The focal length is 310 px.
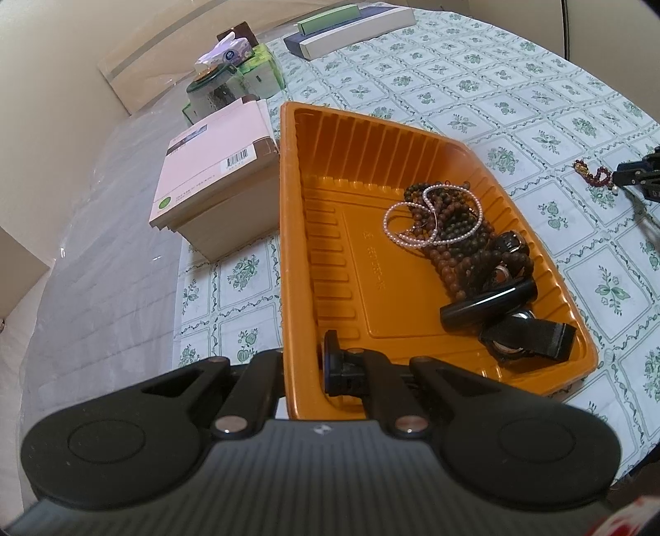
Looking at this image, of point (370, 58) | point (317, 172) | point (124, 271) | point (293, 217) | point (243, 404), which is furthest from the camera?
point (370, 58)

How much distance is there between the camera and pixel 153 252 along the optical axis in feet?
1.60

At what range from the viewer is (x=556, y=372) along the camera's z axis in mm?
135

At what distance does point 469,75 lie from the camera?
453 millimetres

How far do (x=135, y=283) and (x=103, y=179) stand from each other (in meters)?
0.76

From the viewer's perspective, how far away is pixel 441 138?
297 millimetres

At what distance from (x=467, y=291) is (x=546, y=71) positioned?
0.55m

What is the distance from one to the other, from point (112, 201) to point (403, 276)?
855mm

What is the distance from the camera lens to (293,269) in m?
0.14

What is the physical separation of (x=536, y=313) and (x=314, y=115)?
258 millimetres

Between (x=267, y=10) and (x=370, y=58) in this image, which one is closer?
(x=370, y=58)

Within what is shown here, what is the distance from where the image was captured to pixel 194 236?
1.211 ft

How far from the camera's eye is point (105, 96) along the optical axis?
127.7 centimetres

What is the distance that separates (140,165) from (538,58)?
109.3 centimetres

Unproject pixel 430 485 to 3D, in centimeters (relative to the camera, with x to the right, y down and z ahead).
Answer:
(1.9, 3.9, 4.1)

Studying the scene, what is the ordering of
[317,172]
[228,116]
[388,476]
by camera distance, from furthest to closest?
[228,116] > [317,172] > [388,476]

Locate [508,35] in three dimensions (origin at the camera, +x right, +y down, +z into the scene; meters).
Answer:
(0.465, -0.572, 0.505)

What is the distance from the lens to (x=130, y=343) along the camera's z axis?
0.39 meters

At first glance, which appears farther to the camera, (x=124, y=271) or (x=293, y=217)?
(x=124, y=271)

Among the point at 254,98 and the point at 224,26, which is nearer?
the point at 254,98

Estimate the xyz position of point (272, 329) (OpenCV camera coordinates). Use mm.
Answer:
(-54, 69, 312)

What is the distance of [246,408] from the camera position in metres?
0.07

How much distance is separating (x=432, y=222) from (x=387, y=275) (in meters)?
0.07
